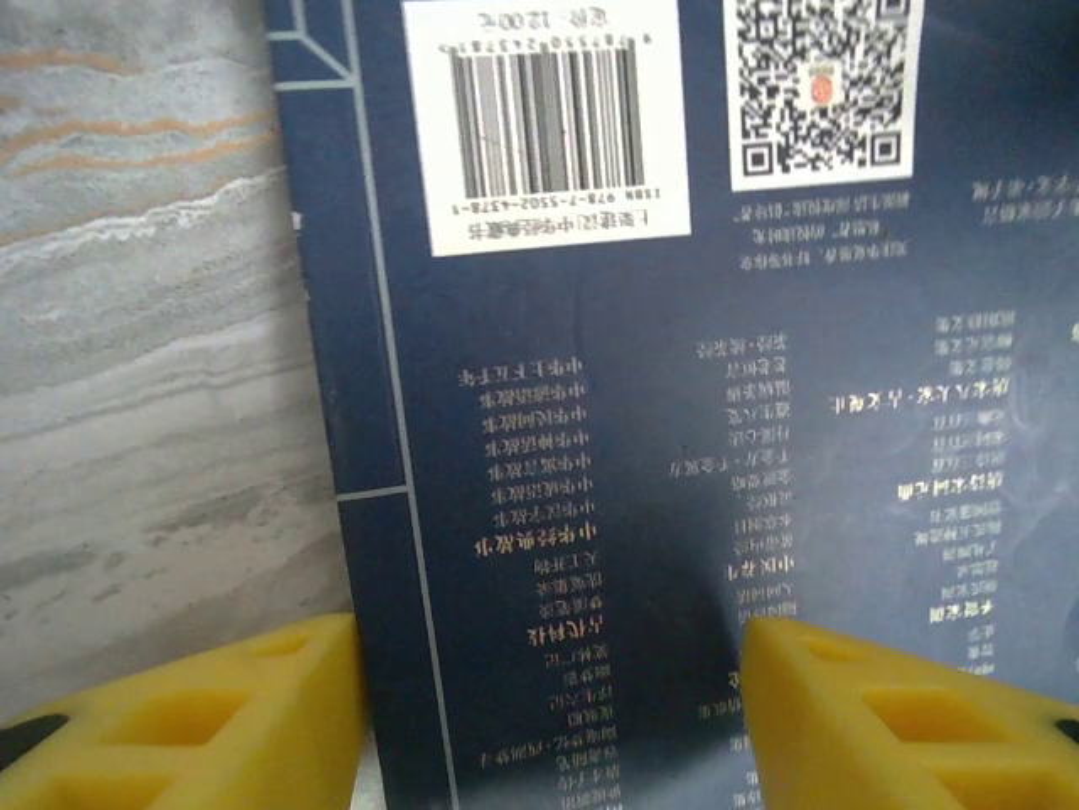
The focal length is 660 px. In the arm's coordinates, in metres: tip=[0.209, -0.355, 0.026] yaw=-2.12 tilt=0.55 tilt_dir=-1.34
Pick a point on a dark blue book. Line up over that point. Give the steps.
Dark blue book: at (695, 287)
Where the gripper would land: (557, 655)
Gap right in the image ≈ 0.015 m
Gap up in the image ≈ 0.052 m
Image right, in the arm's axes = (cos(yaw), sin(yaw)) = (cos(-2.12), sin(-2.12)) = (-0.522, -0.853)
Image up, in the arm's axes = (-sin(yaw), cos(yaw)) = (0.853, -0.522)
Move = gap right · image right + gap up · image up = 0.015 · (-0.522, -0.853) + 0.052 · (0.853, -0.522) = (0.037, -0.040) m
Goal = tip + move = (0.209, -0.355) + (0.037, -0.040) = (0.246, -0.395) m
Length of the move = √(0.037² + (-0.040)²) = 0.054 m
Lined up before the move (within 0.02 m)? 0.054 ≥ 0.02, so no
